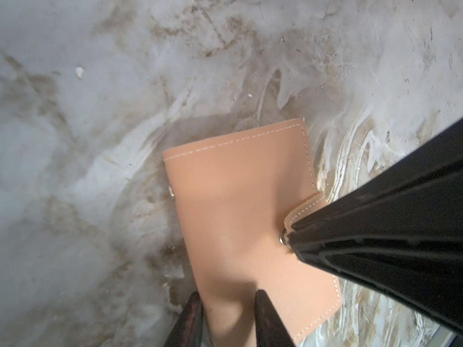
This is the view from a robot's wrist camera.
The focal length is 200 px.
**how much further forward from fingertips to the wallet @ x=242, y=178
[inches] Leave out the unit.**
0.5

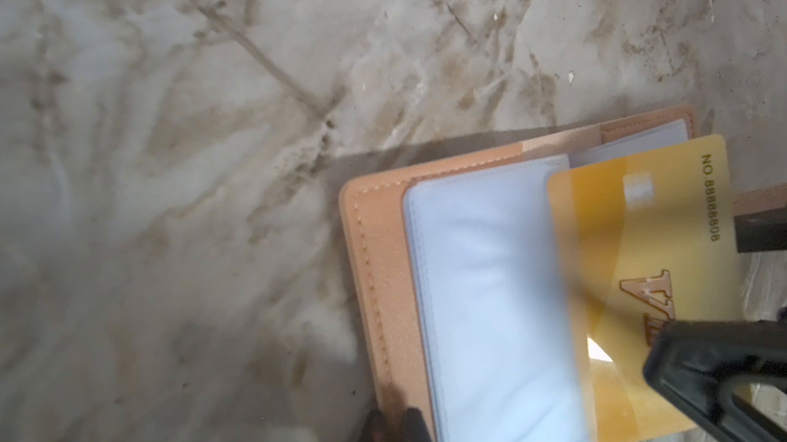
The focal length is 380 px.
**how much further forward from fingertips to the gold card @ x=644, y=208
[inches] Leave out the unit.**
1.6

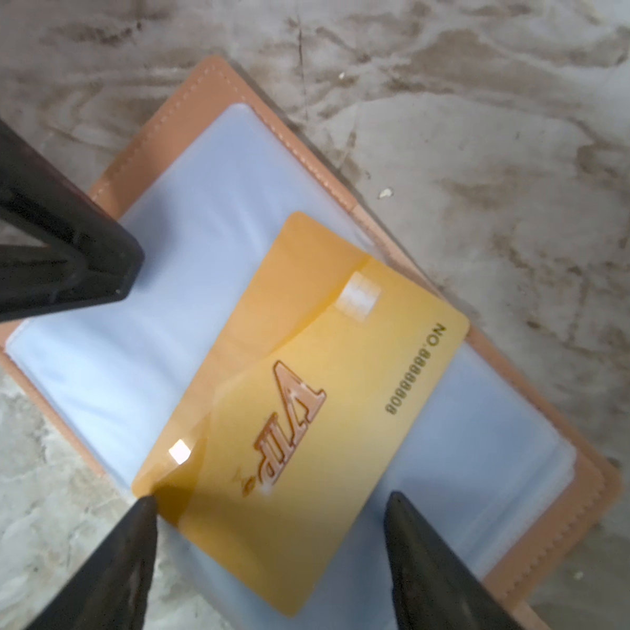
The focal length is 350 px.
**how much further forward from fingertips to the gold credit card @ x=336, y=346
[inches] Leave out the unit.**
0.7

